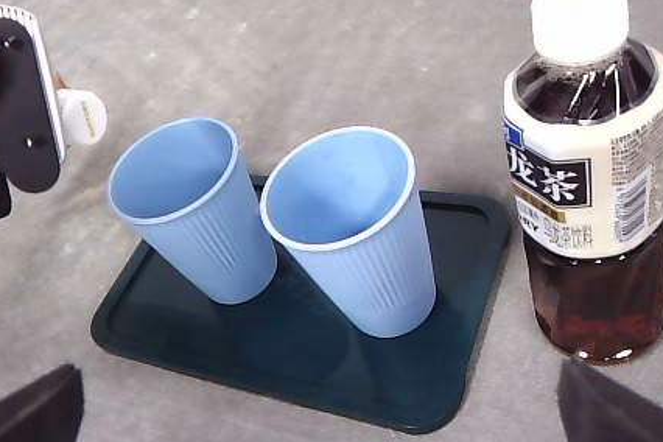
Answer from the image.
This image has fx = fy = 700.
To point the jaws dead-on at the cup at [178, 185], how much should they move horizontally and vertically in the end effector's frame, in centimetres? Left by 9.3cm, down by 7.4cm.
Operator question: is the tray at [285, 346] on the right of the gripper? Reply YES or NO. NO.
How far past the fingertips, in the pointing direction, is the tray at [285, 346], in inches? 10.7in.
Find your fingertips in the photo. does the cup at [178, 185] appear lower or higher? Higher.
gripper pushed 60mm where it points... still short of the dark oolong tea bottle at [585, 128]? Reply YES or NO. YES.
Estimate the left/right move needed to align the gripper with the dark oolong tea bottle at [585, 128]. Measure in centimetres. Right by 9.3cm.
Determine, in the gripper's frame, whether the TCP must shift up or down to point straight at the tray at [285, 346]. Down.
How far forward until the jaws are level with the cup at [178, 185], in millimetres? 327mm.
